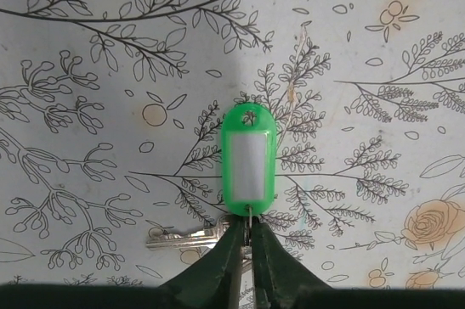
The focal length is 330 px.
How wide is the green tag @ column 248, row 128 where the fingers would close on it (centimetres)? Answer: 2.1 cm.
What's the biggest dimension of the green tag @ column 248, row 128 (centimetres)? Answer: 4.7 cm.
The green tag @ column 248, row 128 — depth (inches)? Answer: 5.1 in.
